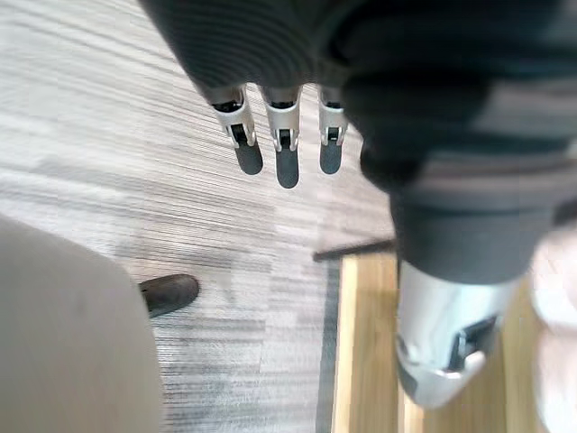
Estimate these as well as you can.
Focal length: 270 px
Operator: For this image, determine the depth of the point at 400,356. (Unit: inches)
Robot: The depth is 3.3 inches.
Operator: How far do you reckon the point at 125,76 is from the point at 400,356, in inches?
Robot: ~26.3 inches
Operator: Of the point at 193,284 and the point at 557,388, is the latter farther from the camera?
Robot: no
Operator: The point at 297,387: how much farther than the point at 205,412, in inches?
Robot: 3.1 inches, approximately.
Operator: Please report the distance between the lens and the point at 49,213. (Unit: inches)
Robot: The depth is 17.5 inches.
